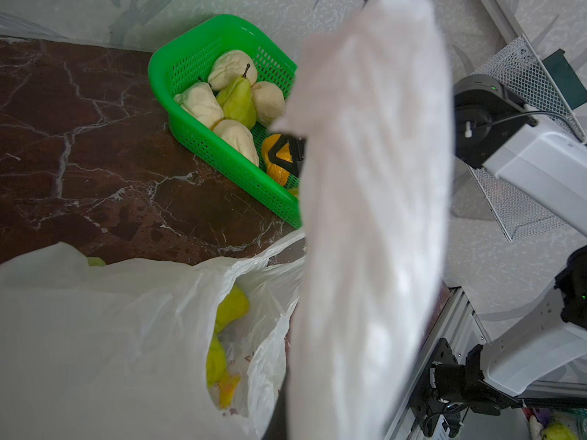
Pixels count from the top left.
Report the depth difference of the spot at (95, 29) with respect to the spot at (62, 236).
1. 0.105 m 2. 0.053 m 3. 0.014 m 4. 0.027 m
1
How far from the camera would you say the spot at (137, 240) is?
1. 0.325 m 2. 0.156 m
1
From this vantage point, how far off is the spot at (28, 44)?
1. 0.341 m 2. 0.111 m 3. 0.596 m 4. 0.195 m
1
What's the spatial distance between the spot at (137, 240) and the spot at (95, 29)?
1. 0.097 m 2. 0.053 m 3. 0.177 m 4. 0.321 m
4
What is the distance between the camera and the spot at (472, 362)?
1. 0.235 m 2. 0.436 m 3. 0.809 m 4. 1.500 m
2
If I'm looking through this camera, how far away is the spot at (88, 222)?
1. 0.202 m 2. 0.133 m 3. 0.307 m
3
Quick one: depth of the spot at (166, 89)?
1. 0.459 m 2. 0.214 m 3. 0.314 m 4. 0.671 m
3
